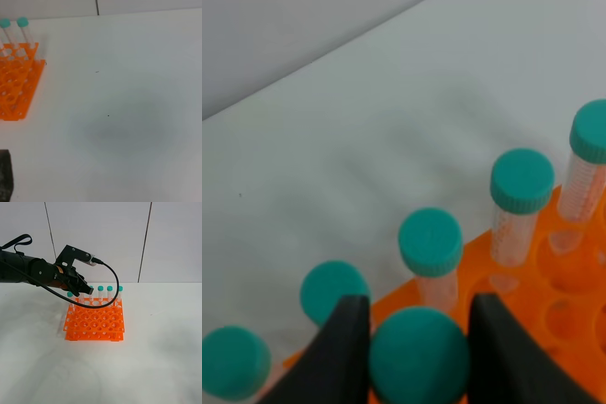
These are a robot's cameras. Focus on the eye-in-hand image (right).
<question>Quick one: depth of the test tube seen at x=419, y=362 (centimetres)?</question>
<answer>10.6 centimetres.</answer>
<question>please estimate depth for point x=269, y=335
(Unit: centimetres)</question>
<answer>27.6 centimetres.</answer>
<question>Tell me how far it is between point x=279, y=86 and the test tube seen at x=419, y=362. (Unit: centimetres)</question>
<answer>29.2 centimetres.</answer>
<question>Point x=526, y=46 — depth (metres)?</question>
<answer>0.364 metres.</answer>
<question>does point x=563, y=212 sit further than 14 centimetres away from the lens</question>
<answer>Yes.</answer>
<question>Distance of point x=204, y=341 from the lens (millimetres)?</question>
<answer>160 millimetres.</answer>
